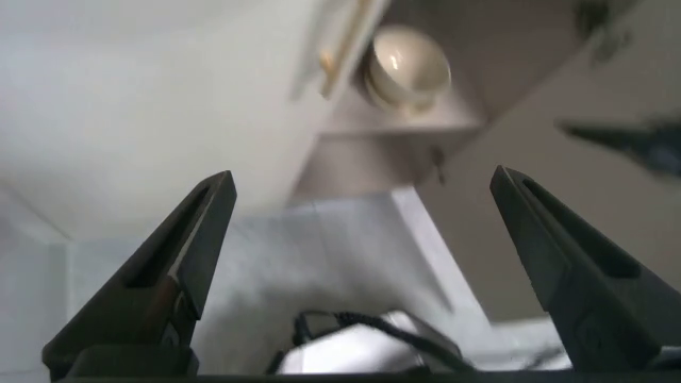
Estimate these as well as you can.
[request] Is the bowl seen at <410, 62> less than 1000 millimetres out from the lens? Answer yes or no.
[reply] Yes.
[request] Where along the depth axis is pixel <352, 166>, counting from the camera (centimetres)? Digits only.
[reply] 88.8
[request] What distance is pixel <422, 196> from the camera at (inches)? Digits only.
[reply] 36.1
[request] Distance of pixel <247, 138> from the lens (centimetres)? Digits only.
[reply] 48.2
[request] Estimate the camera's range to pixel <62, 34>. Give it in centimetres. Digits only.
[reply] 26.2
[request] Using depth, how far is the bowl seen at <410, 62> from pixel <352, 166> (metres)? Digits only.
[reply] 0.307
